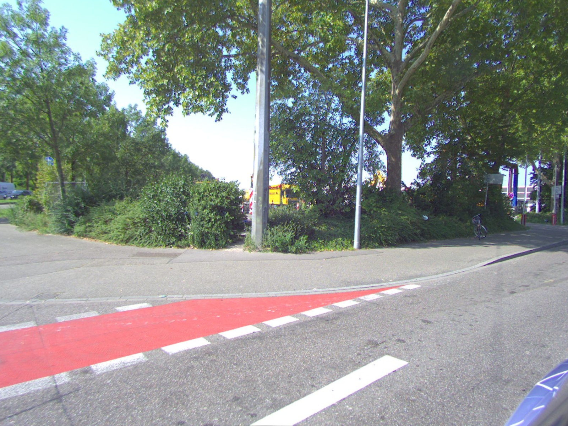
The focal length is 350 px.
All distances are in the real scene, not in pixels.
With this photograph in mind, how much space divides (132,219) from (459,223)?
1460 centimetres

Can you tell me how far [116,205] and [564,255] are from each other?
1496cm

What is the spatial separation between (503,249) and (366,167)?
5.32m

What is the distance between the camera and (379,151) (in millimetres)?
13750

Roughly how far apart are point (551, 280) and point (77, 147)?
22.4m

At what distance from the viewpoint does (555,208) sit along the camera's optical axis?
3706 centimetres

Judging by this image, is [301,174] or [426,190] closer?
[301,174]

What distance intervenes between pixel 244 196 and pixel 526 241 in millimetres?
12089

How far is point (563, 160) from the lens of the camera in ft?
119

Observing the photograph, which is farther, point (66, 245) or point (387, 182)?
point (387, 182)

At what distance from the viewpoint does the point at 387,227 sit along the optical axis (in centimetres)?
1238

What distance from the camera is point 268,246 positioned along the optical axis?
10.3 meters

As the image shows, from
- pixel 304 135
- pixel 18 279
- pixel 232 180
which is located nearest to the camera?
pixel 18 279

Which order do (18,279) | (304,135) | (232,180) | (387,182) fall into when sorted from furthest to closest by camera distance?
(387,182)
(304,135)
(232,180)
(18,279)

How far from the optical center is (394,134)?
15.0 m

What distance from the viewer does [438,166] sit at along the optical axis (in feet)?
64.2

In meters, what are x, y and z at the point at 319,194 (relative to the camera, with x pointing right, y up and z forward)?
(1.29, 0.66, 12.93)

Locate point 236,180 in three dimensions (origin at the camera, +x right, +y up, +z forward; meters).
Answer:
(-1.57, 1.04, 11.59)

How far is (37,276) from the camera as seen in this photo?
6.73 metres

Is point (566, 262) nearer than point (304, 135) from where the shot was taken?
Yes

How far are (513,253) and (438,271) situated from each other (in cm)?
475

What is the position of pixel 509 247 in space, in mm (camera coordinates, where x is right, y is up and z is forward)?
(7950, -1190, 12941)

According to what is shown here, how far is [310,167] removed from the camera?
12546 mm
